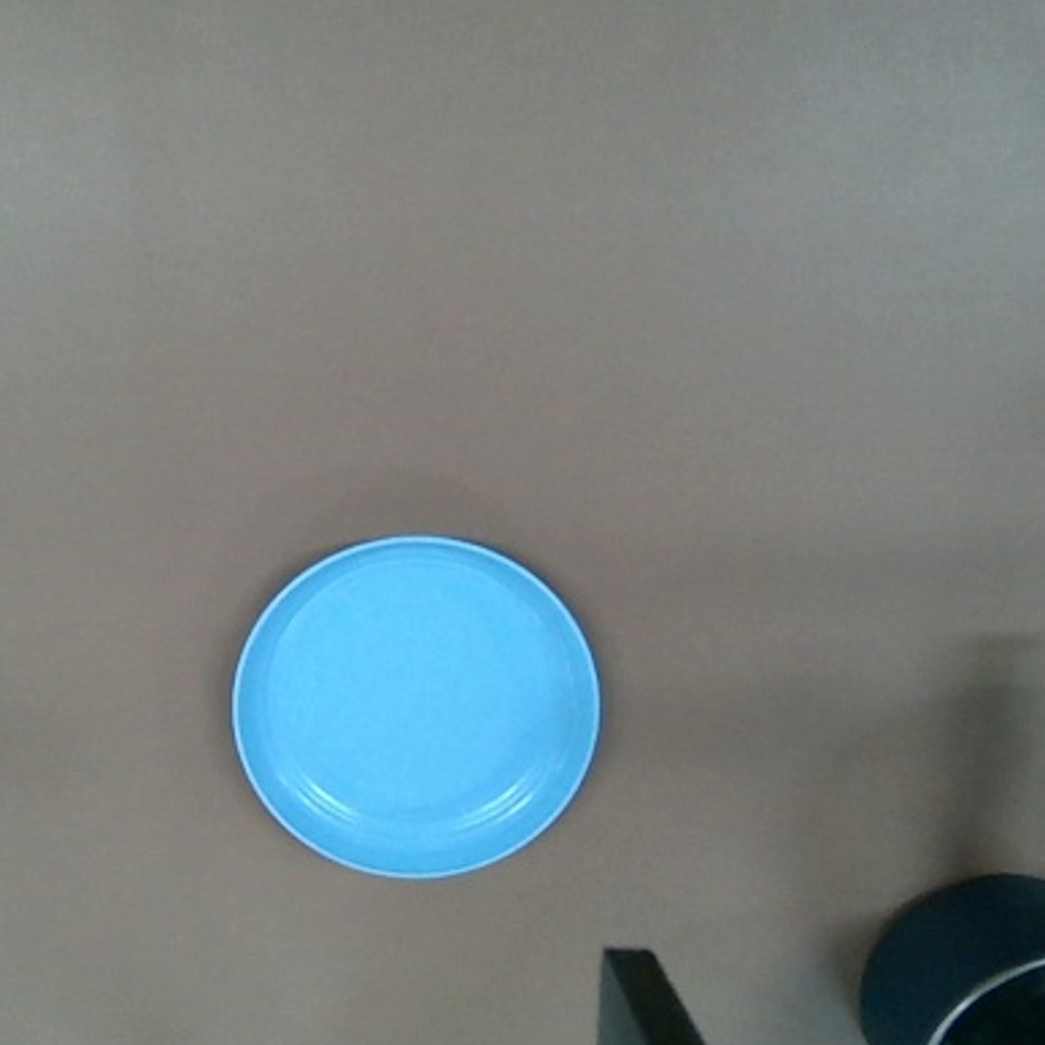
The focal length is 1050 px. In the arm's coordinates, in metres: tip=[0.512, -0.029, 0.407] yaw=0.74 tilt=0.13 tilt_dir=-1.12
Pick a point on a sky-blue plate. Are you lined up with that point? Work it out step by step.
Sky-blue plate: pixel (417, 708)
Spot straight below the gripper: (371, 522)
Gap right in the image ≈ 0.025 m
Gap up in the image ≈ -0.104 m
Image right, in the arm's axes = (cos(yaw), sin(yaw)) = (cos(0.74), sin(0.74)) = (0.738, 0.674)
Image up, in the arm's axes = (-sin(yaw), cos(yaw)) = (-0.674, 0.738)
Move = gap right × image right + gap up × image up = 0.025 × (0.738, 0.674) + (-0.104) × (-0.674, 0.738) = (0.089, -0.060) m
New position = tip + move = (0.512, -0.029) + (0.089, -0.060) = (0.601, -0.089) m
Distance to move = √(0.089² + (-0.060)²) = 0.107 m
Lined up (within 0.02 m)? 0.107 ≥ 0.02, so no
